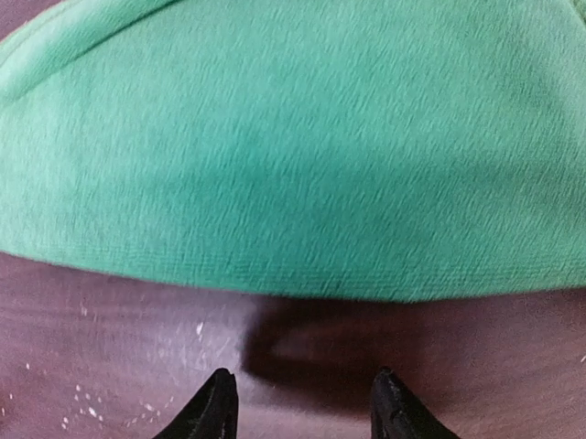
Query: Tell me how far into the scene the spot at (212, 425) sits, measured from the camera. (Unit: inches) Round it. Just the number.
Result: 3
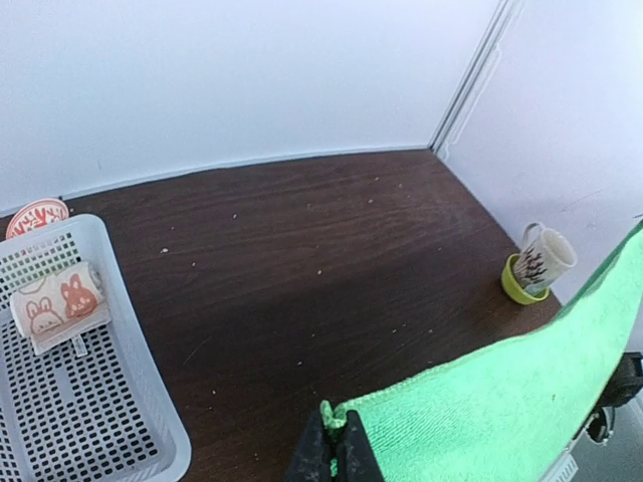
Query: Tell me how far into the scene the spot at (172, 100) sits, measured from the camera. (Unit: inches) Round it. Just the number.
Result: 20
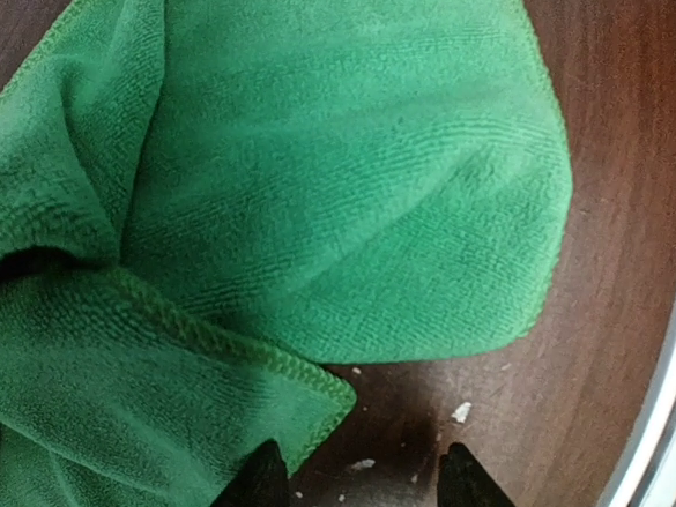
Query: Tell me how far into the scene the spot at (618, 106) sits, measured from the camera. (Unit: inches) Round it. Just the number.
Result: 4
